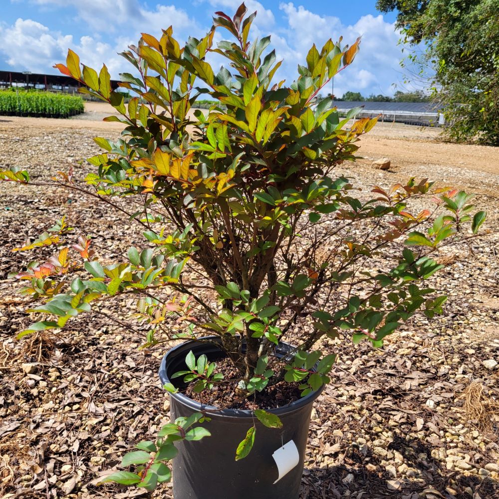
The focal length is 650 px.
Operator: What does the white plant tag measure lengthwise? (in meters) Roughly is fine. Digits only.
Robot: 0.1
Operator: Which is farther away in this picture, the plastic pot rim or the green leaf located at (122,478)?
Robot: plastic pot rim
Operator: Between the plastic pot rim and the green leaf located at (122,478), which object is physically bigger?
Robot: plastic pot rim
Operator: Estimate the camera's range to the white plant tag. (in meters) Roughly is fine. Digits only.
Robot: 1.4
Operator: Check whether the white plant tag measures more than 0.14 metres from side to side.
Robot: nope
